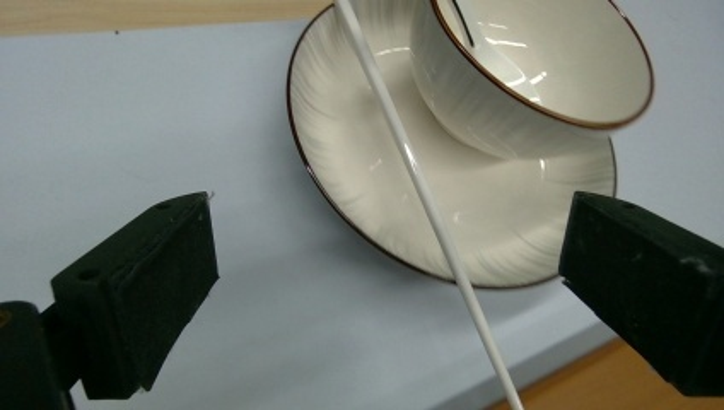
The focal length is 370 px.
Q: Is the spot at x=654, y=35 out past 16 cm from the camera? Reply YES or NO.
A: YES
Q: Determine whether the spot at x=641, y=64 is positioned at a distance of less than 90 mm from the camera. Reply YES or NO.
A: NO
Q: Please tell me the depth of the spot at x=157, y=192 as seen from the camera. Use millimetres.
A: 165 mm
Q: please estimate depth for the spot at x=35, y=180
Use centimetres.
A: 15.3 cm
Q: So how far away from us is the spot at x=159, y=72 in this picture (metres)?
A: 0.190 m
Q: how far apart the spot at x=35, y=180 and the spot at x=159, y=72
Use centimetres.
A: 7.6 cm
